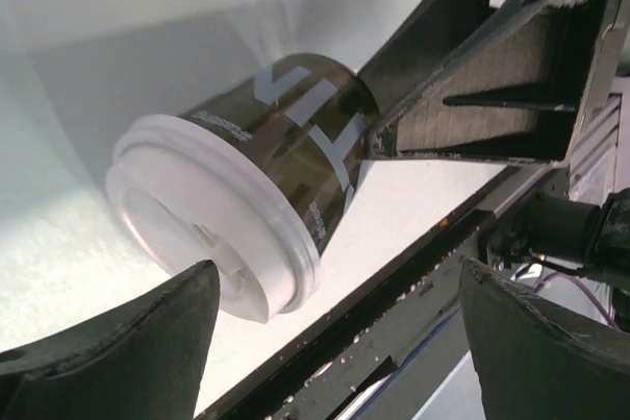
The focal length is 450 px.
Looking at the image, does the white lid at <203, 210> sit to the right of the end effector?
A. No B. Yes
A
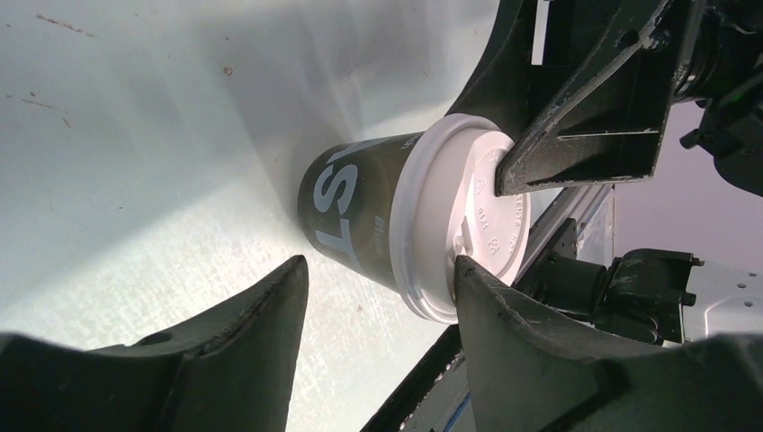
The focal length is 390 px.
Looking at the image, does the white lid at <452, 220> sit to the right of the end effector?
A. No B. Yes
B
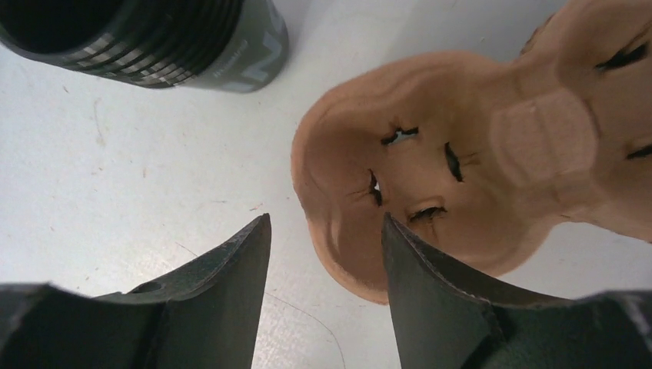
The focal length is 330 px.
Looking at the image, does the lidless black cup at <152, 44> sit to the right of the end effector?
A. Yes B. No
B
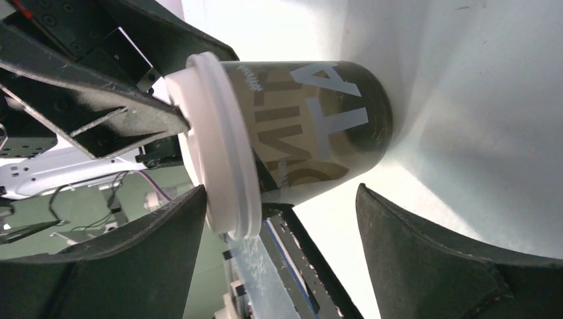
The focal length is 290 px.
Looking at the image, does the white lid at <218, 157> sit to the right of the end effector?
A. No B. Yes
A
